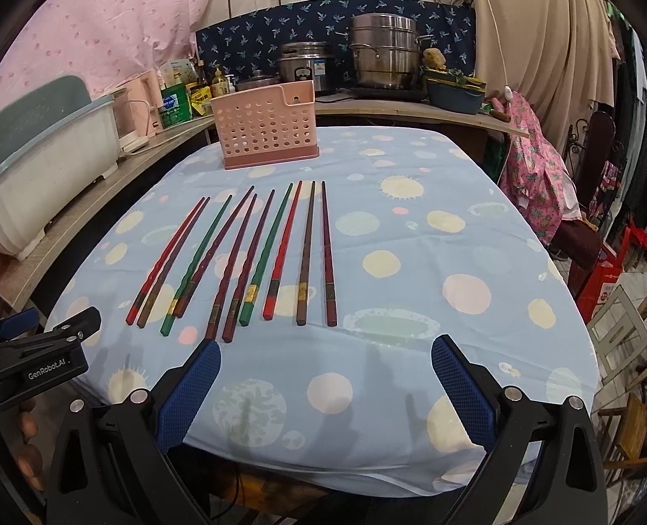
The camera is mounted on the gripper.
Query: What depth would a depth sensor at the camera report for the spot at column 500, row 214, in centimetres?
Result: 28.4
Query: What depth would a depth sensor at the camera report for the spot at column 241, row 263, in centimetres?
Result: 25.6
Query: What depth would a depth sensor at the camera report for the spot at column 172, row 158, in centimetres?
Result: 56.7
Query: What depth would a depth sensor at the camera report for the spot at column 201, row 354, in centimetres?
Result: 9.2
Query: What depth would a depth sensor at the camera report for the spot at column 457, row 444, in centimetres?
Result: 11.7
